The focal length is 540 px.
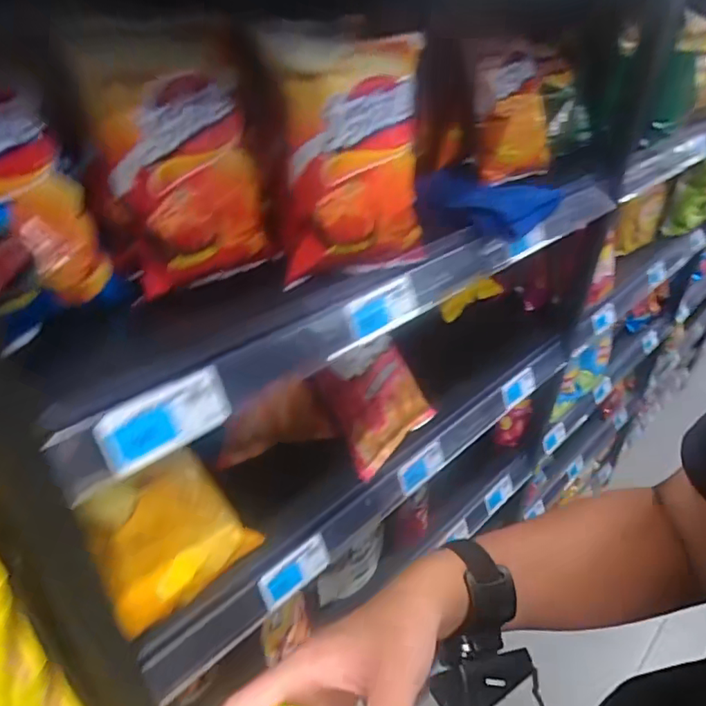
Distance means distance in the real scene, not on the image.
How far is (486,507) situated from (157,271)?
29.40 inches

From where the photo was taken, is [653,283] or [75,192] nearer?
[75,192]

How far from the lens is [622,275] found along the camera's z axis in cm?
104.4

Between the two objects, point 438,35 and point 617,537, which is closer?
point 617,537

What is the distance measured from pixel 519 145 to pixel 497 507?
0.634 metres

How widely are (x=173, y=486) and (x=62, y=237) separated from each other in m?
0.253

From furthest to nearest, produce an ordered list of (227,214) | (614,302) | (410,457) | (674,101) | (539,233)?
(614,302), (674,101), (410,457), (539,233), (227,214)

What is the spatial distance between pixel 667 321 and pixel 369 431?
3.852 feet

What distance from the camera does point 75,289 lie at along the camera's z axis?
388mm

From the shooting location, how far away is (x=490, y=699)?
329 millimetres

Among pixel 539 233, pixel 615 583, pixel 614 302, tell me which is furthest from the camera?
pixel 614 302

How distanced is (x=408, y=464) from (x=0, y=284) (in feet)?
1.566

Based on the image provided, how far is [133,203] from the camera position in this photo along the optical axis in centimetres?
39.9

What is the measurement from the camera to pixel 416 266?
1.663 ft

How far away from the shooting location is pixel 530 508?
127.3 cm

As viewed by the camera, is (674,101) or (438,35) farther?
(674,101)

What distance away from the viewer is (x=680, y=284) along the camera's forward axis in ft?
4.661

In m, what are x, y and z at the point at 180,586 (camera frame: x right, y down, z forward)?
(-0.156, 0.211, 0.485)

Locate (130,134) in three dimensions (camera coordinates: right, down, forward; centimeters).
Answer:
(-16.3, -16.0, 39.4)

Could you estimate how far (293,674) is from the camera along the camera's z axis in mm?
287

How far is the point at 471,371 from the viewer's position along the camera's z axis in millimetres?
911

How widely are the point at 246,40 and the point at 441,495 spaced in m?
0.804

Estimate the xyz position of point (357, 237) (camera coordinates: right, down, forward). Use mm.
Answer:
(4, -97, 450)
